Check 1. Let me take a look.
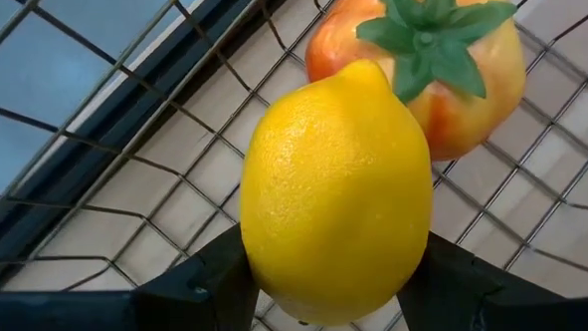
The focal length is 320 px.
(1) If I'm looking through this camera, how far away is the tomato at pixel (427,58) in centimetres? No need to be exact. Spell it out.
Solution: Ten centimetres
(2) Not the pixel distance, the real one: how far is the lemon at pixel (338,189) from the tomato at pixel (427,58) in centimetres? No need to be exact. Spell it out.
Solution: Seven centimetres
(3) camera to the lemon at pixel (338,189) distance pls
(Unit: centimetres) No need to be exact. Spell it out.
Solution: Seven centimetres
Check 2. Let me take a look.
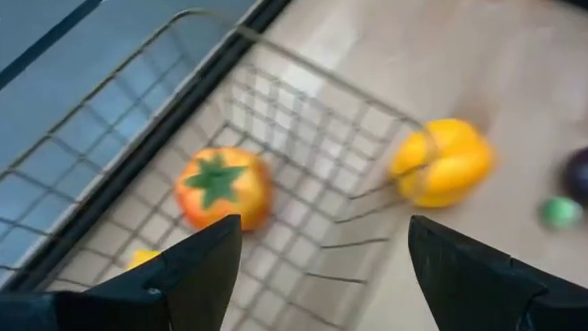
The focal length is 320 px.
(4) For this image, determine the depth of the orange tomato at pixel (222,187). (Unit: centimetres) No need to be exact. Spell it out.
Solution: Twenty-six centimetres
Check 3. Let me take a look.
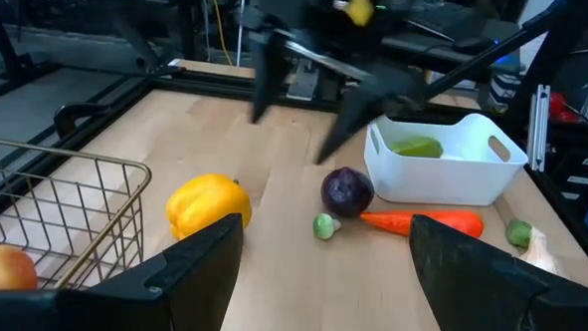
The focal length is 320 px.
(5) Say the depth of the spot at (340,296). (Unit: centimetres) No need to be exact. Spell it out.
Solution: Thirty-three centimetres
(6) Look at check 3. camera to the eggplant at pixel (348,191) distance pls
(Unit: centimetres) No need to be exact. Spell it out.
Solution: Thirty-nine centimetres
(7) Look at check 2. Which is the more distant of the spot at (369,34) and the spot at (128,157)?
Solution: The spot at (369,34)
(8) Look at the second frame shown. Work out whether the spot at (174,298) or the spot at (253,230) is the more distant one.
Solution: The spot at (253,230)
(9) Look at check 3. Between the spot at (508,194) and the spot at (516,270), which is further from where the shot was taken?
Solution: The spot at (508,194)
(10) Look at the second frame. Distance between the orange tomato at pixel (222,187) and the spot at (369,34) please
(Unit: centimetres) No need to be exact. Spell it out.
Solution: Twenty-nine centimetres
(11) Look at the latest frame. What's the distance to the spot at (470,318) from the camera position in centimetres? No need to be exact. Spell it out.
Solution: Seven centimetres
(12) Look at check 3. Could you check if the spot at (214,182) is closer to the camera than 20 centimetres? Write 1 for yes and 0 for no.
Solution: 0
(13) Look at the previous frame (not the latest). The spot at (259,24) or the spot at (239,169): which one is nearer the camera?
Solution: The spot at (239,169)
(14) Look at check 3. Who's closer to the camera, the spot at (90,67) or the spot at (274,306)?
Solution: The spot at (274,306)
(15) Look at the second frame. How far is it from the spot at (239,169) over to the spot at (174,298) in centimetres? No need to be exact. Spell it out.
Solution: Twenty-one centimetres
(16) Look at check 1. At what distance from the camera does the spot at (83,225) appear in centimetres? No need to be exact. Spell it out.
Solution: Eighteen centimetres
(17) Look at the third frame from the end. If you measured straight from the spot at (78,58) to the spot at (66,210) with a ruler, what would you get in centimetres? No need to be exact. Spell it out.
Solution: Nine centimetres
